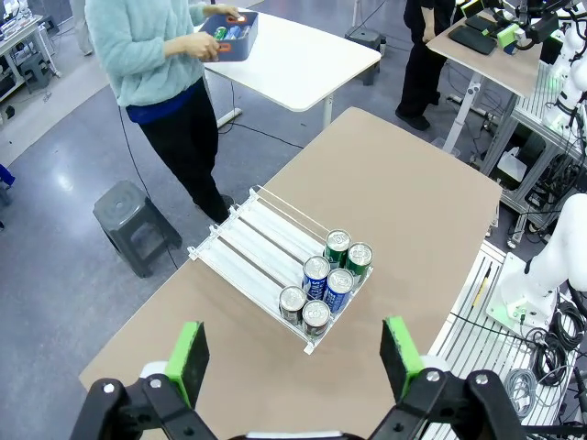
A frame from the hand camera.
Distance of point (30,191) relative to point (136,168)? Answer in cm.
approx. 103.8 cm
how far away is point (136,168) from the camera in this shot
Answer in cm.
approx. 216.4 cm
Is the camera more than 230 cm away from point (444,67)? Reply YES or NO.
YES
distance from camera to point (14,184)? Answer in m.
approx. 2.129 m
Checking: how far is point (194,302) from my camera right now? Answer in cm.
approx. 74.1 cm
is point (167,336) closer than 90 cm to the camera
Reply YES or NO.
YES
